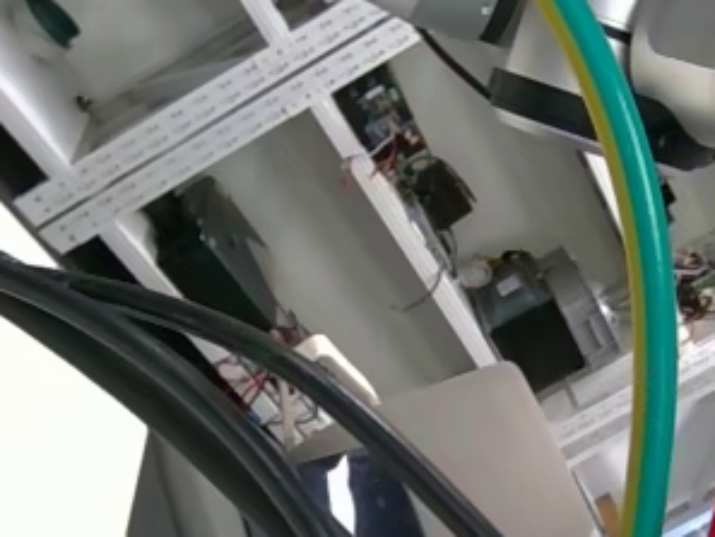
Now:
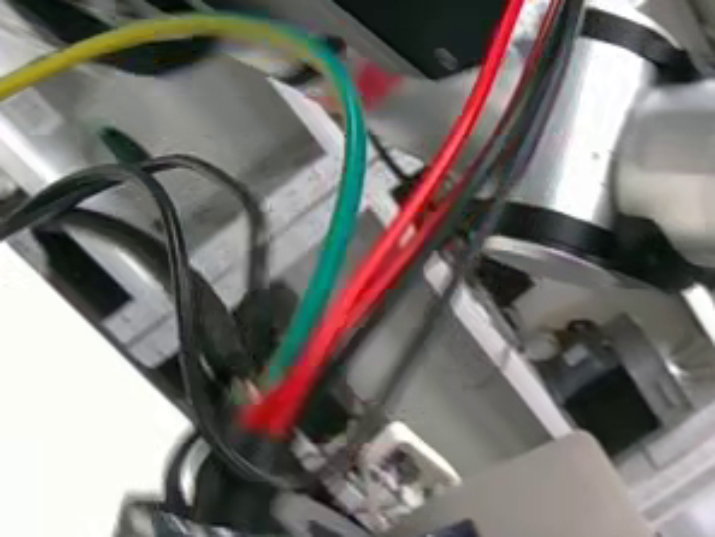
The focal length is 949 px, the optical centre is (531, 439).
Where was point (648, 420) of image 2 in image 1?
[575, 358]
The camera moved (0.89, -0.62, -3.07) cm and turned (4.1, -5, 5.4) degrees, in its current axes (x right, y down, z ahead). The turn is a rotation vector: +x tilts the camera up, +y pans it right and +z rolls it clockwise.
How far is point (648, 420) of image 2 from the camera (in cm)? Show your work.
Match in image 1: (575, 358)
Lens distortion: small
With the camera's turn undone = (575, 358) rotated by (-4.1, 5, -5.4) degrees = (653, 418)
Parallax in x = 653 − 648 = 5 px, too small to triangulate
Depth by eye ≈ 302.8 cm
